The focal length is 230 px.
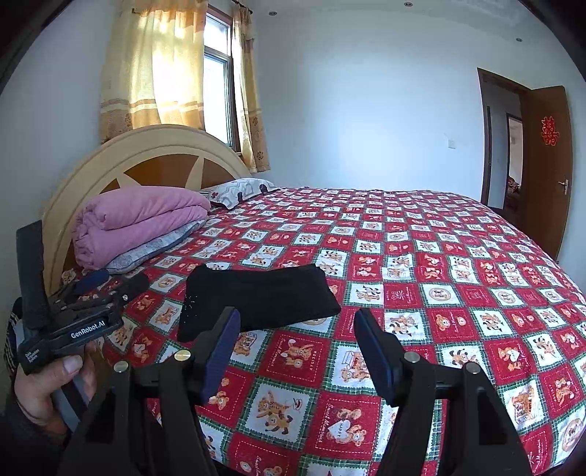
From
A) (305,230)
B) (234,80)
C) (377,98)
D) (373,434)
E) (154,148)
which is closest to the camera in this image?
(373,434)

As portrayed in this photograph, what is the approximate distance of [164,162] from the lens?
1.059 m

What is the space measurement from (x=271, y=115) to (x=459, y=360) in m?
2.733

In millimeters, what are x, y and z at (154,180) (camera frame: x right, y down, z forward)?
(-779, -393, 1019)

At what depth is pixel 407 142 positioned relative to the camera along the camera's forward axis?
198.3cm

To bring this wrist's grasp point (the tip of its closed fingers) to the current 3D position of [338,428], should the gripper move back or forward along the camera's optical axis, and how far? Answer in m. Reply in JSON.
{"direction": "forward", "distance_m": 0.086}

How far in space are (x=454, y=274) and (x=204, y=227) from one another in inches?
37.58

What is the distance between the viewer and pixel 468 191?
6.379 feet

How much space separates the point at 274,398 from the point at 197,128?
5.139 feet

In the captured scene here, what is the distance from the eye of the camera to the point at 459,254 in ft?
1.813

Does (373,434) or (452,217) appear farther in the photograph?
(452,217)

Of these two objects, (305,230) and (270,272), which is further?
(305,230)

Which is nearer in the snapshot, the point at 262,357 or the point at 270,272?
the point at 262,357

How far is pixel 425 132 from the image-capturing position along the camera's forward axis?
73.21 inches

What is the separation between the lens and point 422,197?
1.276m

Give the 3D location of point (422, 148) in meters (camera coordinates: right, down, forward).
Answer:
(1.363, -1.109, 1.957)

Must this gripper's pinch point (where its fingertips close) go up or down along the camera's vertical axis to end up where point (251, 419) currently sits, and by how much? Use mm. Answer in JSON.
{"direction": "down", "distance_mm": 189}

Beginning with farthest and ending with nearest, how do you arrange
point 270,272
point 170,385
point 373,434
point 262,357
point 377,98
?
point 377,98 → point 270,272 → point 262,357 → point 373,434 → point 170,385

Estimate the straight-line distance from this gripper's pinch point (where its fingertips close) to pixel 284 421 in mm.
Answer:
212

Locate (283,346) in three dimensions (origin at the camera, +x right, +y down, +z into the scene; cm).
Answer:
(-1.9, 15.3, 34.1)

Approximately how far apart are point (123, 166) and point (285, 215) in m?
0.863

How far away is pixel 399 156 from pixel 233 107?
68.96 inches

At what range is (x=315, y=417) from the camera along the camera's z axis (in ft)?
0.763

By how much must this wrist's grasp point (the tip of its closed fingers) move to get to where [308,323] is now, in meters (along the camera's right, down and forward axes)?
(0.023, 0.090, 0.255)

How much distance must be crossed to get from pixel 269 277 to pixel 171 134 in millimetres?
1166

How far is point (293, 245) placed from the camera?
70.3 centimetres

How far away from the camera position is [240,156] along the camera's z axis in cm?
187.5
